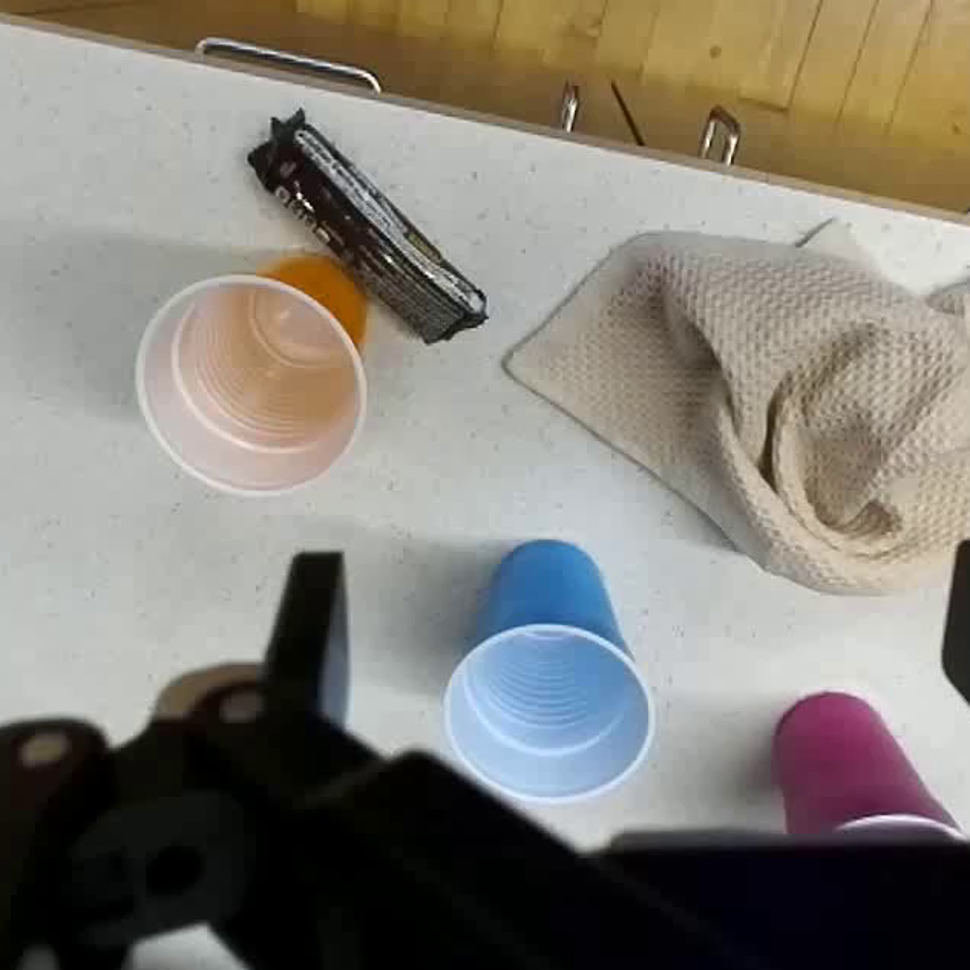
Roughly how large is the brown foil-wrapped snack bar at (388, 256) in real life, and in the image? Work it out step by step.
Real size ~ 12.0 cm
Edge pixels: (270, 138), (462, 330)
Size in pixels = sqrt((462 - 270)**2 + (330 - 138)**2) = 272 px
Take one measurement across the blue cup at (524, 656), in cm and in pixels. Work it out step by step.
Real size ~ 11.2 cm
Edge pixels: (493, 578), (580, 797)
Size in pixels = sqrt((580 - 493)**2 + (797 - 578)**2) = 236 px
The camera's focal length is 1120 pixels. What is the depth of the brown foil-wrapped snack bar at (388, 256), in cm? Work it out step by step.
Distance = focal length * real size / size in pixels = 1120 * 12.0 / 272 = 49.4 cm
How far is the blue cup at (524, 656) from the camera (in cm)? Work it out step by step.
Distance = focal length * real size / size in pixels = 1120 * 11.2 / 236 = 53.2 cm
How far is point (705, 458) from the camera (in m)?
0.527
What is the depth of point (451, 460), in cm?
57.0
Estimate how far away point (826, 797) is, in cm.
53.6
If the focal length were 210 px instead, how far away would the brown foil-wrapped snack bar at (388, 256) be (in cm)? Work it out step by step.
Distance = focal length * real size / size in pixels = 210 * 12.0 / 272 = 9.3 cm
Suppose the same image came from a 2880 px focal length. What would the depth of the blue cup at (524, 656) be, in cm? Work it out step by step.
Distance = focal length * real size / size in pixels = 2880 * 11.2 / 236 = 136.7 cm
